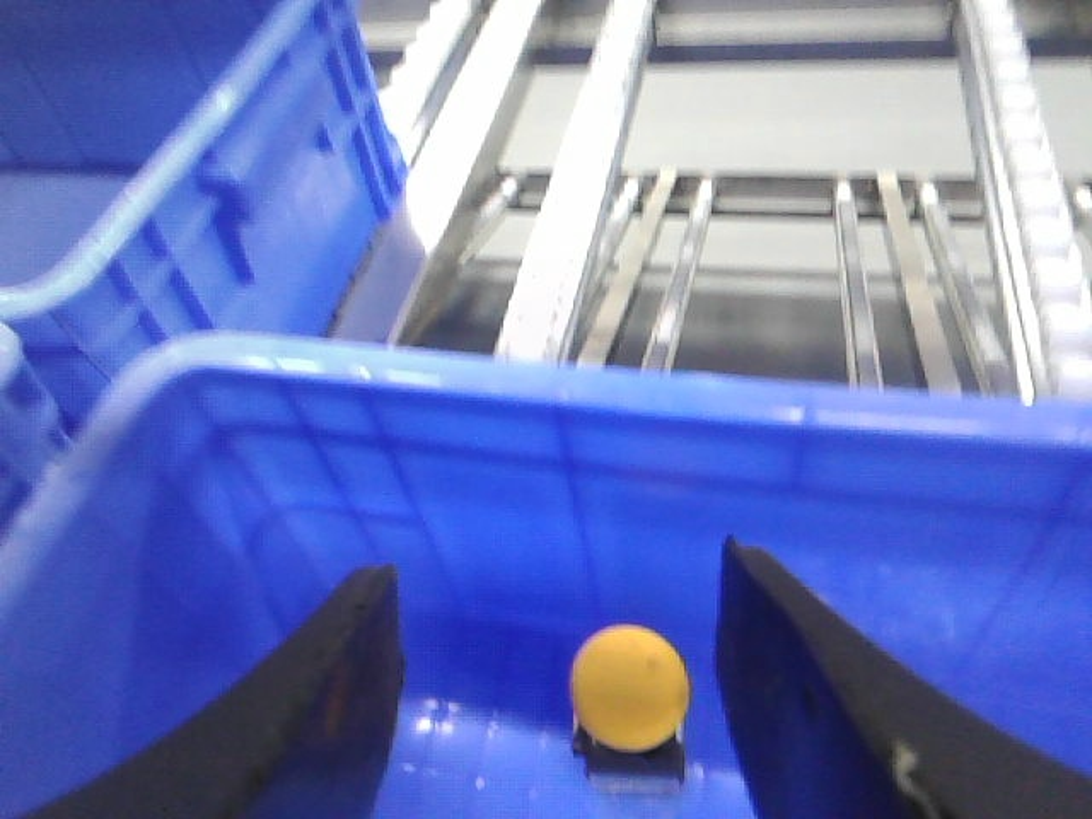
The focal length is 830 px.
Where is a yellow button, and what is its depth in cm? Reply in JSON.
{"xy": [632, 683], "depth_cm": 26.3}
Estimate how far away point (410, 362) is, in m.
0.253
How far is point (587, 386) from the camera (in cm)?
23.8
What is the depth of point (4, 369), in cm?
27.7
